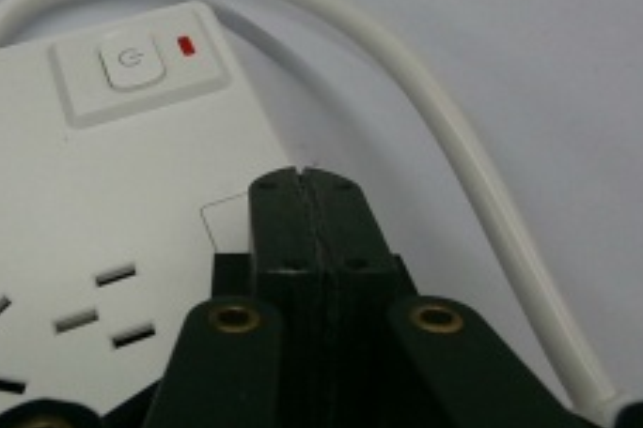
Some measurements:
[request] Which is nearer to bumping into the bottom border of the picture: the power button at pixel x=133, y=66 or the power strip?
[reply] The power strip
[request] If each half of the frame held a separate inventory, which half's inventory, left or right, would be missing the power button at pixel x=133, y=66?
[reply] Right
